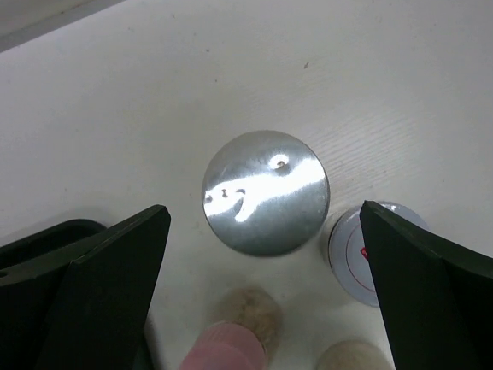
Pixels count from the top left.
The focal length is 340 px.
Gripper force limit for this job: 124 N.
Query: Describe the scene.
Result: A shiny silver round object sits on a pale surface, with a round white-topped item with a red mark to its right. Two dark gripper fingers reach in from the lower corners. A pink object, some tan rounded shapes and a dark item are near the bottom edge.
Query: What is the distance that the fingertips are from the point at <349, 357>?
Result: Approximately 194 mm.
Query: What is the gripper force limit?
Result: 124 N
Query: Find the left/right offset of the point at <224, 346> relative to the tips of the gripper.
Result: 23 mm left.
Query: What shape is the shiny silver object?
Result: It looks round from above.
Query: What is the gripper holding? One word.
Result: Nothing
